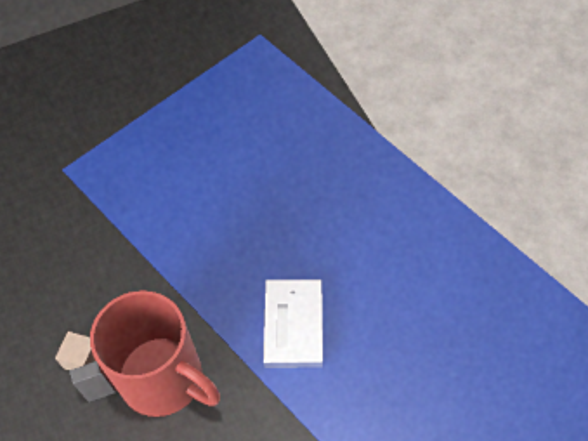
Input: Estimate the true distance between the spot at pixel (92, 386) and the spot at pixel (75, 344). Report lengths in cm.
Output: Approximately 5 centimeters.
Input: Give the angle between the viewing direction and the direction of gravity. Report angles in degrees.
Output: Approximately 31°.
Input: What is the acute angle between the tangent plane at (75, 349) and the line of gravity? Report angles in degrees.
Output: Approximately 90°.
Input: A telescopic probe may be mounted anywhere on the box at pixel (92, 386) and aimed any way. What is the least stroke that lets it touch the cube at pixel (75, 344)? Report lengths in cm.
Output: Approximately 1 centimeter.
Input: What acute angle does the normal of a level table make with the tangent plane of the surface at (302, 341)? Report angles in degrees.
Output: Approximately 90°.
